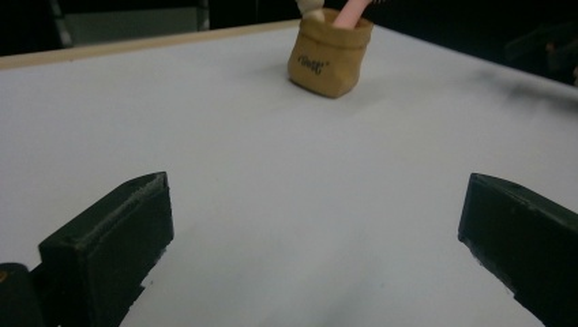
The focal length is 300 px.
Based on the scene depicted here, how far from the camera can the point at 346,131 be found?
0.288 metres

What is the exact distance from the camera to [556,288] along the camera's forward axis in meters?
0.062

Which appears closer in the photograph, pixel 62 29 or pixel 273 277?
pixel 273 277

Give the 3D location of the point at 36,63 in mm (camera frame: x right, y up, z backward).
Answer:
(-293, 116, -341)

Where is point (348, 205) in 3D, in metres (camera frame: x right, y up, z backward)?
(0.043, -0.030, -0.207)

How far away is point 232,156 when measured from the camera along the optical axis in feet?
0.758

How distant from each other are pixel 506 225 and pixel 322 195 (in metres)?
0.141

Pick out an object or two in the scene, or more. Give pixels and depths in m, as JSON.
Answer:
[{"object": "pouch", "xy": [329, 59], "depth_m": 0.311}]

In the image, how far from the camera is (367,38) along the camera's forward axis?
0.310 meters

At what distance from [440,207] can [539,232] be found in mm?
165

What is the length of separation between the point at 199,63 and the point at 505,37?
691 millimetres

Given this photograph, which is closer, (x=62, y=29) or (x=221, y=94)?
(x=221, y=94)

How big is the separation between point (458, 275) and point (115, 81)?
1.125 ft

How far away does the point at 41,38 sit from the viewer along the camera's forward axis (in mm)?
1225

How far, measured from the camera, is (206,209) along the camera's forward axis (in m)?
0.184

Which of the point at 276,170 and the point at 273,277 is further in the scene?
the point at 276,170

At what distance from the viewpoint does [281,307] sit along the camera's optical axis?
0.467 ft

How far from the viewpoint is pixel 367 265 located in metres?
0.169
